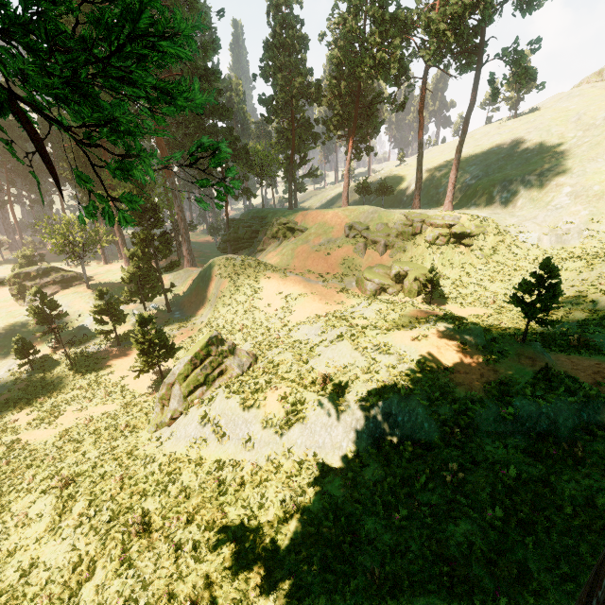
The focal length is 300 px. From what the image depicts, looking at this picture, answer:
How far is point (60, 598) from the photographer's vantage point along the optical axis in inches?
359

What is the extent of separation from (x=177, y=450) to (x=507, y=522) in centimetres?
1279

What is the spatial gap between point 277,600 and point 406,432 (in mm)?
6151

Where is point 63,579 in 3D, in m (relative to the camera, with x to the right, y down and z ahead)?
(-7.66, 8.87, 9.70)

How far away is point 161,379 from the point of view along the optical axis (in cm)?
2473

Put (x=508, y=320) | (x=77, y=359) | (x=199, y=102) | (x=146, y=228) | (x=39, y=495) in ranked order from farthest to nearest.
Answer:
(x=146, y=228) → (x=77, y=359) → (x=508, y=320) → (x=39, y=495) → (x=199, y=102)

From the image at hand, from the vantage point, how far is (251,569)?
847cm

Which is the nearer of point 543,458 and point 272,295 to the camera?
point 543,458

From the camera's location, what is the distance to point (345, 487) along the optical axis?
9836 mm

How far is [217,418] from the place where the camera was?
14070 mm

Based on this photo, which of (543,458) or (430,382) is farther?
(430,382)

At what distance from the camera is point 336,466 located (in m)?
10.8

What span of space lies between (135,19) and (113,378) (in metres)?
28.8

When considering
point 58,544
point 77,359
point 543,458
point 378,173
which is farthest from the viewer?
point 378,173

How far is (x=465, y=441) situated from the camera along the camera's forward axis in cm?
1007

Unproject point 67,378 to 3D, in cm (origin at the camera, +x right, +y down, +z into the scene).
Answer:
(-1997, 647, 2572)

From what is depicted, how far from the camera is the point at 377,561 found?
7.82 meters

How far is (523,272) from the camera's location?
27.0 m

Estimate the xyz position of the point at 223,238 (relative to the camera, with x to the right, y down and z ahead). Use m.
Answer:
(-14.77, -11.94, 56.59)

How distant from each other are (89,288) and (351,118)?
4482cm

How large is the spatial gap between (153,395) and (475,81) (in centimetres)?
4621

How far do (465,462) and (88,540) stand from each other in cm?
1304

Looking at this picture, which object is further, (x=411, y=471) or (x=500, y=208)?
(x=500, y=208)
